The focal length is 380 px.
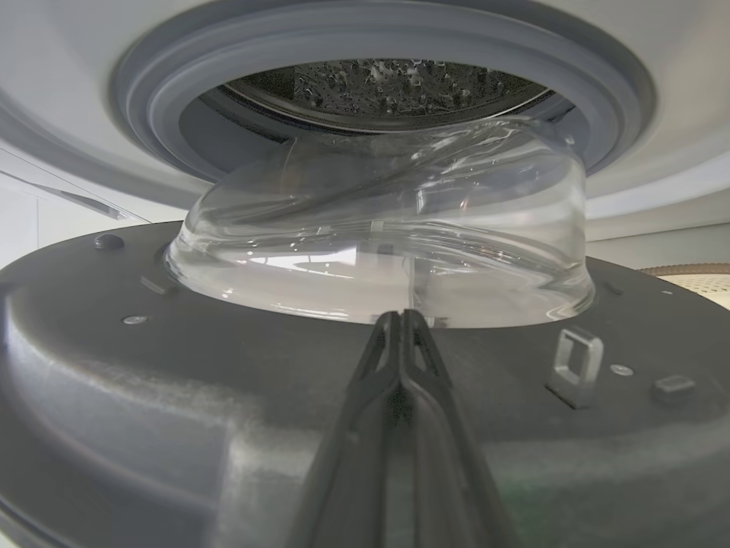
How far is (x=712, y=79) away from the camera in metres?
0.134

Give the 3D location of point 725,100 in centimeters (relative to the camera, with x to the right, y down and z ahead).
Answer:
(15.8, -7.7, 14.6)

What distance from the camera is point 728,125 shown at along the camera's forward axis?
169 millimetres

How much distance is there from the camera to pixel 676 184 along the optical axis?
26.3 cm

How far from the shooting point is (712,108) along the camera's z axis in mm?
156

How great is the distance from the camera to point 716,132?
0.583ft

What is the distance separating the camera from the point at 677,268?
354 millimetres

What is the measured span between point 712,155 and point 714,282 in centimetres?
21.6

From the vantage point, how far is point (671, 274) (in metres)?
0.354

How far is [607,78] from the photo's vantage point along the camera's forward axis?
0.461 feet

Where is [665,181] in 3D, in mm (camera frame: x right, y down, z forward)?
(230, -71, 265)

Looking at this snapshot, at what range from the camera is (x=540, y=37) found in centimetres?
12.4

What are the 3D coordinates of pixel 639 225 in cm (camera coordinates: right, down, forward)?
(30.7, -5.4, 39.3)
